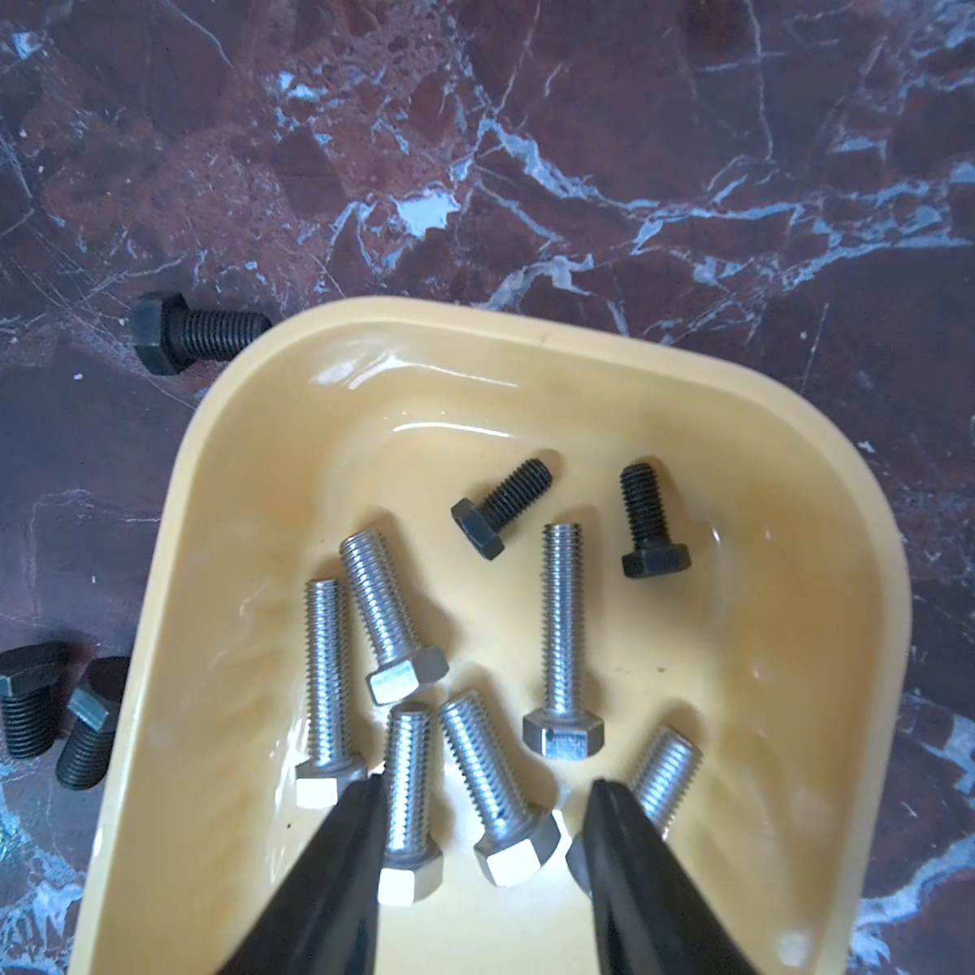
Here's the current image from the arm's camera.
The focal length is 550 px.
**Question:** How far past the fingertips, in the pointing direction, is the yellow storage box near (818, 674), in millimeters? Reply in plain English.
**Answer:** To be level with the yellow storage box near (818, 674), the gripper must still advance 34 mm.

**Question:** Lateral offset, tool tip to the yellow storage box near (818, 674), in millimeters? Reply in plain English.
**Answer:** The lateral offset of the yellow storage box near (818, 674) from the gripper fingertips is 77 mm to the right.

